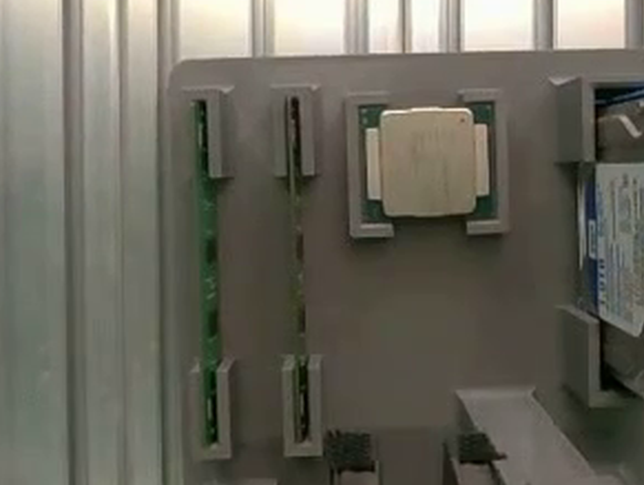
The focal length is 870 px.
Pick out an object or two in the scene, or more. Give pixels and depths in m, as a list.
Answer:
- silver processor chip (428, 164): 0.347 m
- holder (419, 333): 0.367 m

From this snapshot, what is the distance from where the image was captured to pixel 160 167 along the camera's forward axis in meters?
0.372

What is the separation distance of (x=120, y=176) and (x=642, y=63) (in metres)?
0.226

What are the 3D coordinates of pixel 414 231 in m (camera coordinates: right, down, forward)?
(0.039, -0.005, 0.363)

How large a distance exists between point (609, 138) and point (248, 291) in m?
0.157

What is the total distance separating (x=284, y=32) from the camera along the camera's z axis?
36.5cm

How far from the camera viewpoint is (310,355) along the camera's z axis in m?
0.364

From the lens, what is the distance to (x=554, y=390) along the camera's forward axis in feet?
1.210

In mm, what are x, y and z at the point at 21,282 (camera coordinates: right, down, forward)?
(-127, 16, 377)

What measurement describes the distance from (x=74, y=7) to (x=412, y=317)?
0.638 feet

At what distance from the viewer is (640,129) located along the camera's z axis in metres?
0.280

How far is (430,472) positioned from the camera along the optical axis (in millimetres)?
368

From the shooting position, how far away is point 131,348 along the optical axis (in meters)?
0.378

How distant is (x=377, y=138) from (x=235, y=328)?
3.87 inches

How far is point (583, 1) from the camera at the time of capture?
0.362 meters
